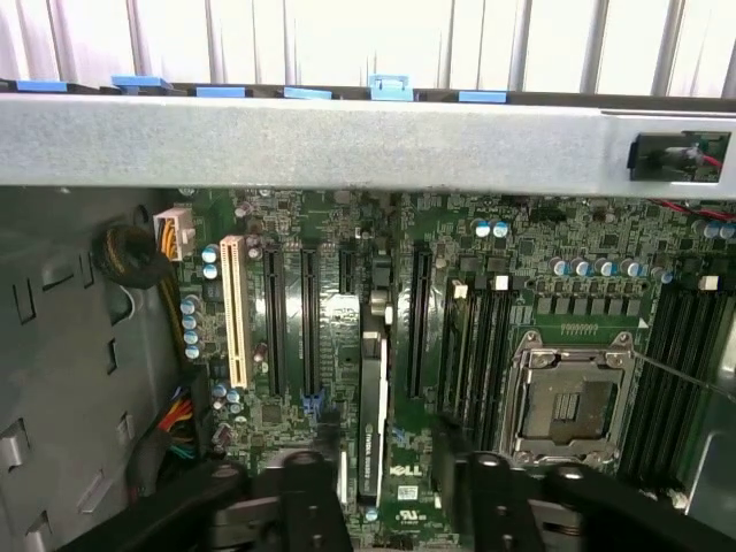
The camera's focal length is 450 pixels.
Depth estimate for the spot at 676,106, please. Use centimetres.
23.1 cm
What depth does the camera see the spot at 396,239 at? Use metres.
0.242 m
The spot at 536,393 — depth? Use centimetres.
27.4 cm
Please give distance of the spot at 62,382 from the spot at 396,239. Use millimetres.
161 mm
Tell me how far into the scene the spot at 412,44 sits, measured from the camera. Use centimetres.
23.4 cm
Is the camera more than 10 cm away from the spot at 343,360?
yes
